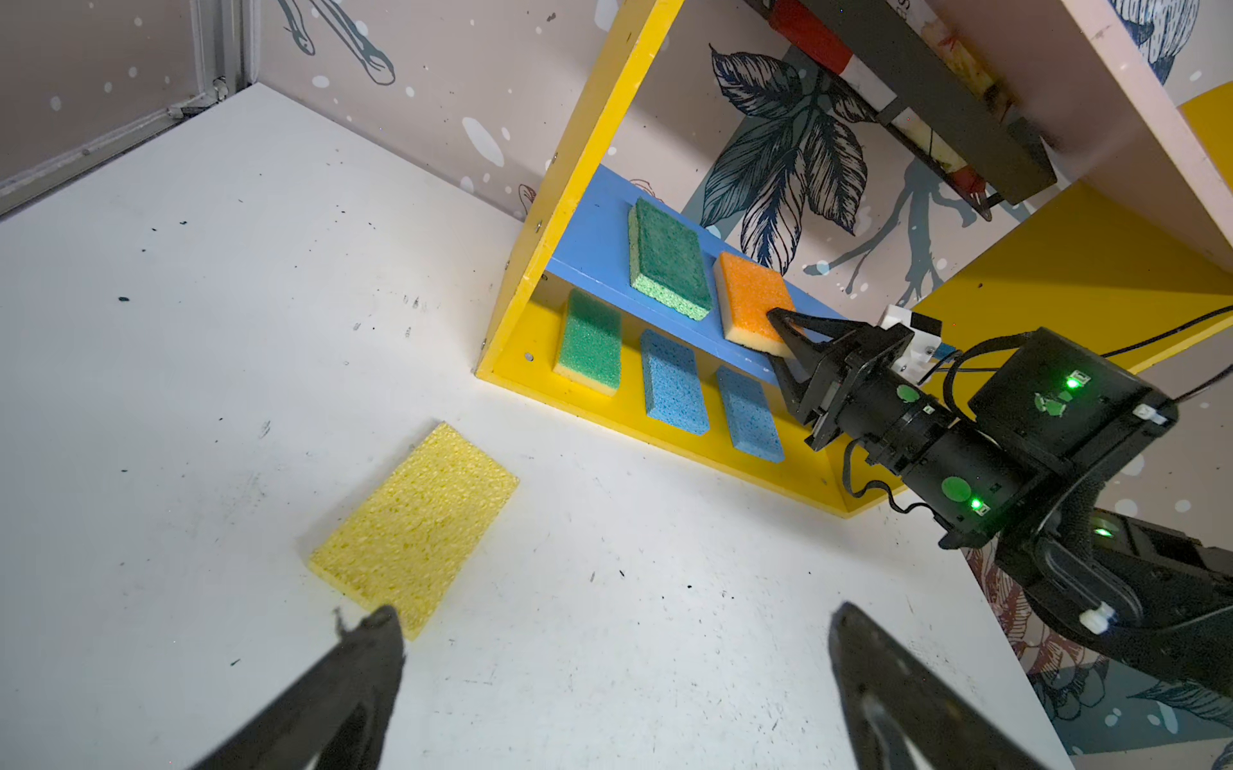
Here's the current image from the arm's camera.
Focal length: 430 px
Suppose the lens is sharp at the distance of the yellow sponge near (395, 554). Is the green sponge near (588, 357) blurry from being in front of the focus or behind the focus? behind the focus
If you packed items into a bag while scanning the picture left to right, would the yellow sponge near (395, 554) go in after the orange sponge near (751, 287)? no
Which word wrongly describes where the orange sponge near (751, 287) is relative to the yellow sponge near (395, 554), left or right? left
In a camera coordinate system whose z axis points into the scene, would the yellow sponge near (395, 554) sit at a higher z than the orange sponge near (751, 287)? no
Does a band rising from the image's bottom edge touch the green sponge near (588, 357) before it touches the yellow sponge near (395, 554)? no
